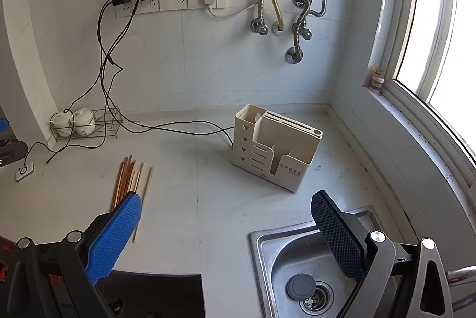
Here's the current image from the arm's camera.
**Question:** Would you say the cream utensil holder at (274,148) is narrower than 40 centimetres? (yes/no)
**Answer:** Yes

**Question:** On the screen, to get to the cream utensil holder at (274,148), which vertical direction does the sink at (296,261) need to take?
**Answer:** Up

